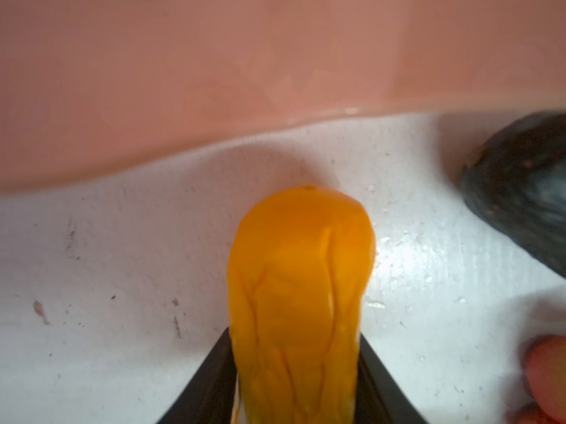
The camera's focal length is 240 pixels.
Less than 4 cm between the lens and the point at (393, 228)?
Nope

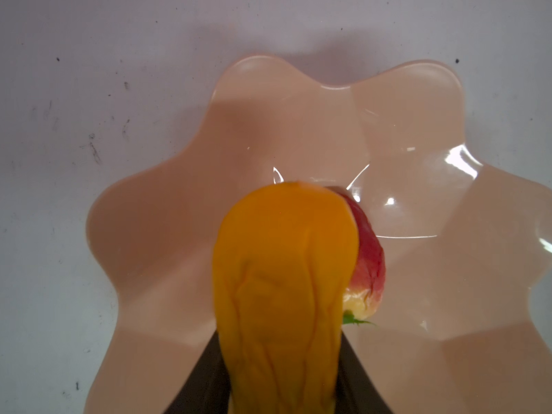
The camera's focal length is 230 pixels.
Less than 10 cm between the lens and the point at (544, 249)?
Nope

